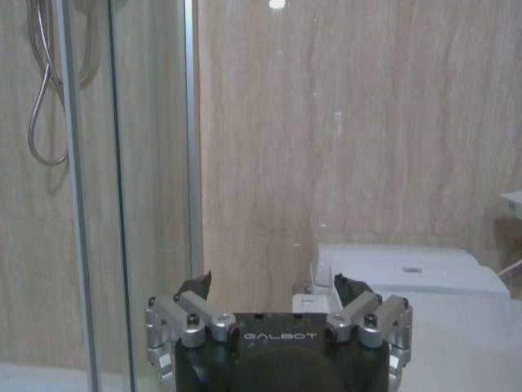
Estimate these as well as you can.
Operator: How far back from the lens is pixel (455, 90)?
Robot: 78.6 centimetres
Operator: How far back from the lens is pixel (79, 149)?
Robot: 56.0 centimetres
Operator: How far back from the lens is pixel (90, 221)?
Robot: 54.2 centimetres
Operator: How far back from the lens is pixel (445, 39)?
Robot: 77.1 centimetres
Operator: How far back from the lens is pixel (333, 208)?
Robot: 86.2 centimetres
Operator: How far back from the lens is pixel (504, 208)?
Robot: 82.3 centimetres
